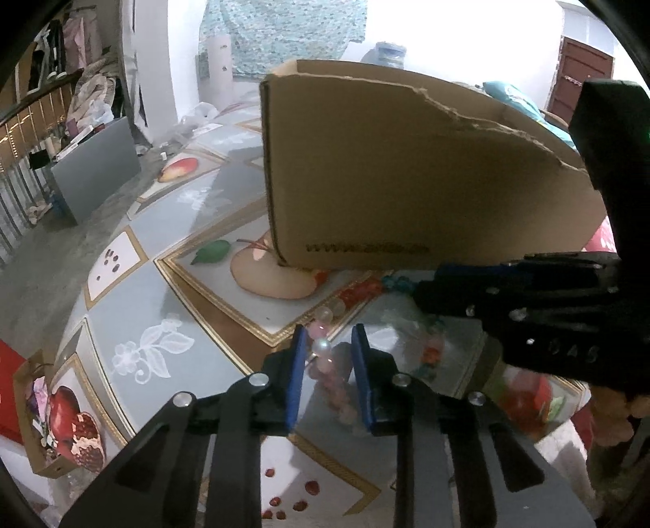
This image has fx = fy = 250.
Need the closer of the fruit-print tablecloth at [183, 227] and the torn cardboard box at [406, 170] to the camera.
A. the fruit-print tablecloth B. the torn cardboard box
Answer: B
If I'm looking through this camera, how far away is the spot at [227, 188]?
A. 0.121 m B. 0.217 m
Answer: B
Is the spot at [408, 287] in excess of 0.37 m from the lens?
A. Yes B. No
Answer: B
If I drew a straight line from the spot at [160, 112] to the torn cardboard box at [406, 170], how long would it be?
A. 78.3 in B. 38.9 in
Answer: A
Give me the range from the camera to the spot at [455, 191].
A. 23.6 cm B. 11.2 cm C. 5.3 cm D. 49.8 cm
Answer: B
